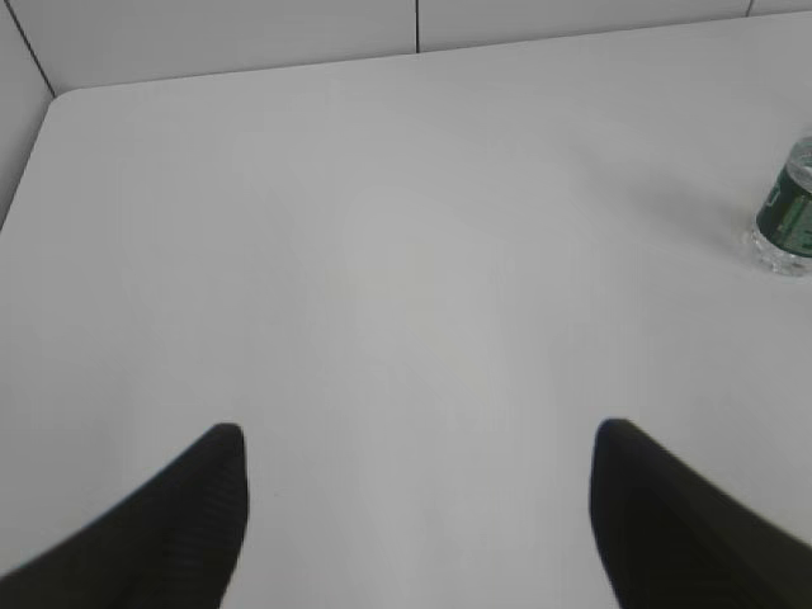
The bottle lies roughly 39.3cm from the fingertips.
